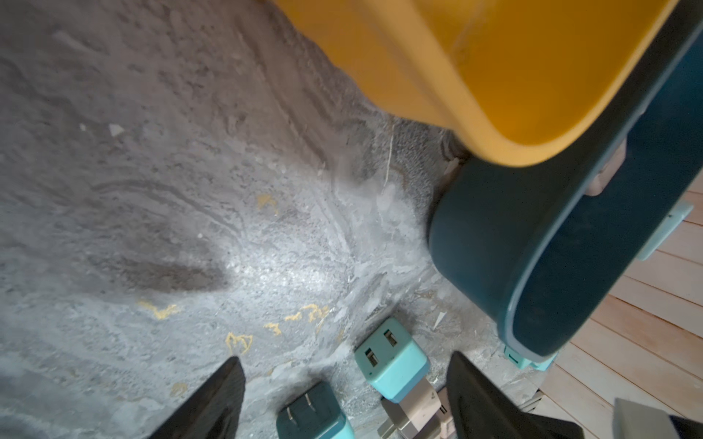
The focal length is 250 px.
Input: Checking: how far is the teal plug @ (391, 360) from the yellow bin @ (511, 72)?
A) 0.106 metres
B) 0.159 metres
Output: B
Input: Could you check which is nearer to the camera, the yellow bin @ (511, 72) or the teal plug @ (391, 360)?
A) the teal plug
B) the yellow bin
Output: B
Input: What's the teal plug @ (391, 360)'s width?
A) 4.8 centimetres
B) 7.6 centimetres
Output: A
